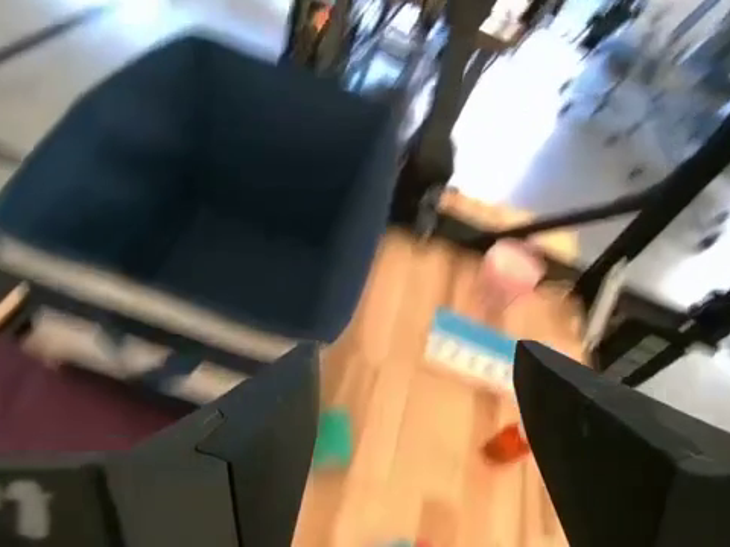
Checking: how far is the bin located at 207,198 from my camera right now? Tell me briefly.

The bin located at 207,198 sits about 0.747 meters away.

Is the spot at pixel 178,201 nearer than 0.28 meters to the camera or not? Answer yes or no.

no

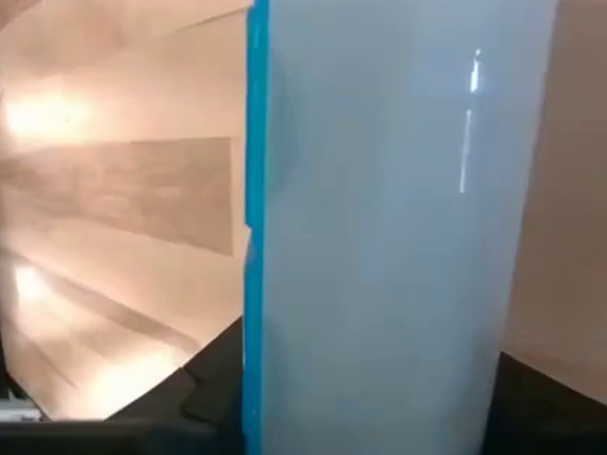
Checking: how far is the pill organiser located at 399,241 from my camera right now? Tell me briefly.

The pill organiser located at 399,241 sits about 0.058 meters away.

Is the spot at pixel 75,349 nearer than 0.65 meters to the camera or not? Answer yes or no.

yes

